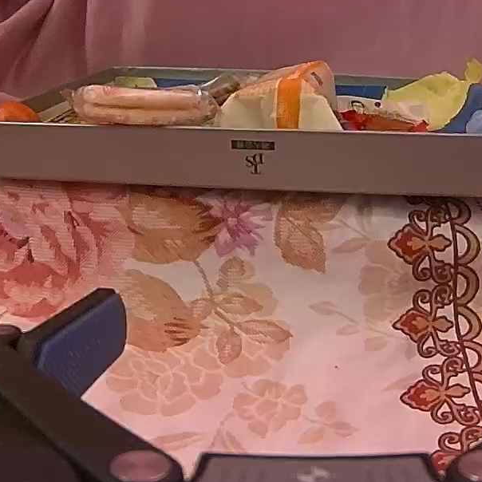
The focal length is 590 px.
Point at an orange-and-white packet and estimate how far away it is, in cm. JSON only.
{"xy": [294, 96], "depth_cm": 33.5}
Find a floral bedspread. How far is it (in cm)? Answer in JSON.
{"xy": [290, 323], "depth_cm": 30.9}
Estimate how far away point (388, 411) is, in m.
0.26
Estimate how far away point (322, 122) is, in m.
0.33
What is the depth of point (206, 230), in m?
0.33
